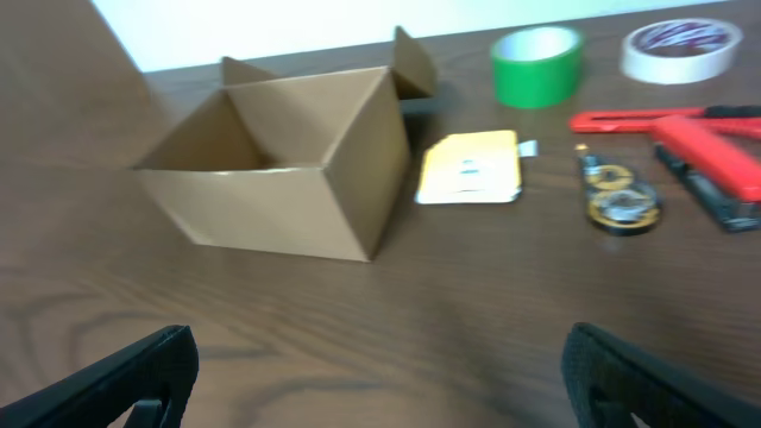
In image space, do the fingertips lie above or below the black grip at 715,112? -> below
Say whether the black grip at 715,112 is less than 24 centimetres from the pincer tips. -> no
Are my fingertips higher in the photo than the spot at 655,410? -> yes
